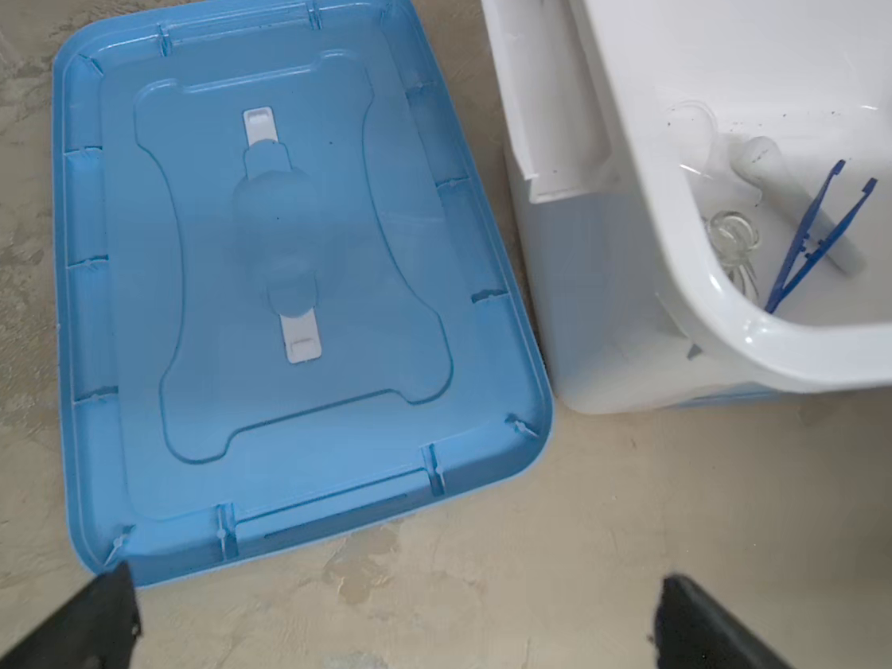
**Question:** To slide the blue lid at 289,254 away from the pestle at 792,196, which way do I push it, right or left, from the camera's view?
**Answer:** Left

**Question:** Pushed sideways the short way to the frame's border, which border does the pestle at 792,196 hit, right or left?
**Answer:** Right

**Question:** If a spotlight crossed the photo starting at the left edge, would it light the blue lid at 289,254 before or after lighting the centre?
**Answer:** Before

